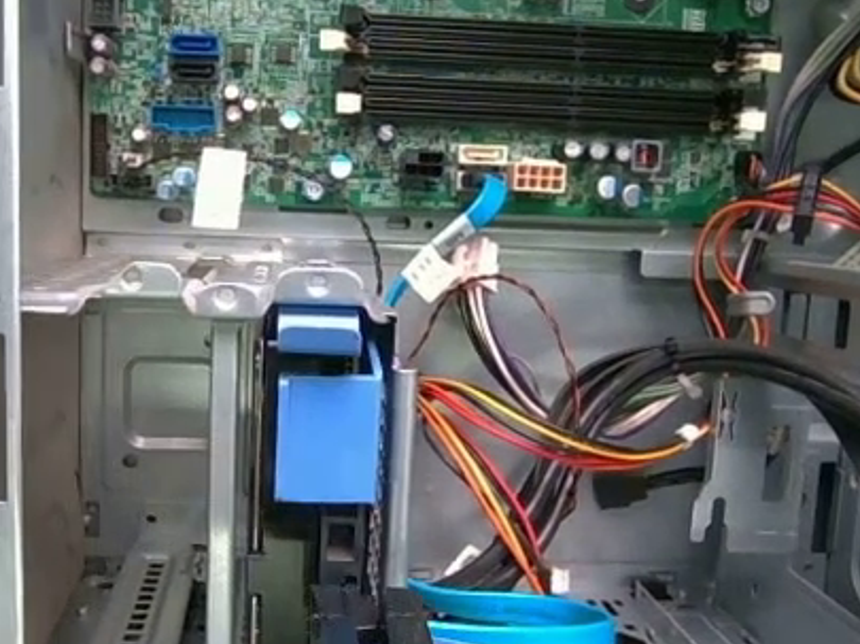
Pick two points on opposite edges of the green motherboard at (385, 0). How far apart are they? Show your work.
Physical span: about 24.3 cm
Edges: (88, 0), (771, 0)
Span in the image = 771 - 88 = 683 px
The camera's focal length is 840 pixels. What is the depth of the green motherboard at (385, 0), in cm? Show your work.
Distance = focal length * physical span / span in the image = 840 * 24.3 / 683 = 29.9 cm
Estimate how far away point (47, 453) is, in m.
0.271
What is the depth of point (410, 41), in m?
0.294
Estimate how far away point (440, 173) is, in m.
0.293
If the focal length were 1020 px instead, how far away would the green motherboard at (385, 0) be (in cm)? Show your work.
Distance = focal length * physical span / span in the image = 1020 * 24.3 / 683 = 36.3 cm
